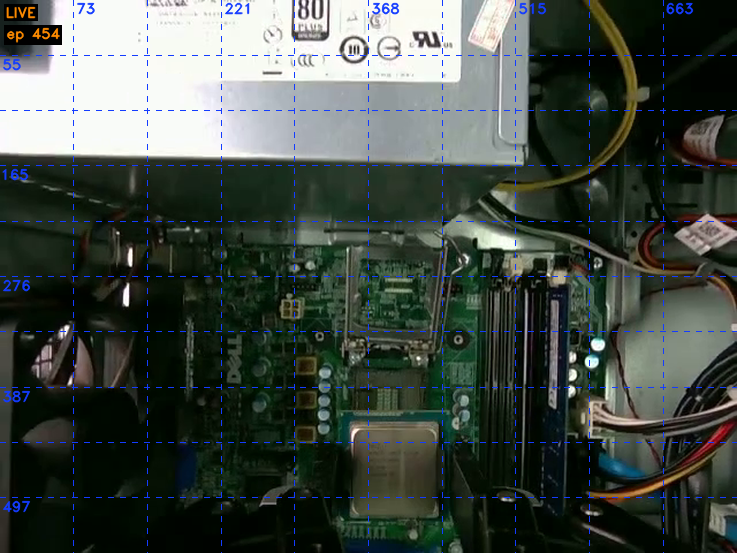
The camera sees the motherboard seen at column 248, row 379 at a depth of 247 millimetres.
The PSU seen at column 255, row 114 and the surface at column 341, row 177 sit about 28 millimetres from each other.
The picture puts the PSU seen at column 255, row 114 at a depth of 106 millimetres.
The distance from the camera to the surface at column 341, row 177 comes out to 123 millimetres.
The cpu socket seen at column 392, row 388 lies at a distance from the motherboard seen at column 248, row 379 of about 78 millimetres.
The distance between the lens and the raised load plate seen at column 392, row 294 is 247 millimetres.
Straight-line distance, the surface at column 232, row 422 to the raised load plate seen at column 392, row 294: 112 millimetres.
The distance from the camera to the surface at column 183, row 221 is 227 millimetres.
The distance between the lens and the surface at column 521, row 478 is 243 millimetres.
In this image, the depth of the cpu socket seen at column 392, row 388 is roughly 245 millimetres.
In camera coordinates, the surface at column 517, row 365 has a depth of 242 millimetres.
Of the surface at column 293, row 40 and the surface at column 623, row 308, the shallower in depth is the surface at column 293, row 40.
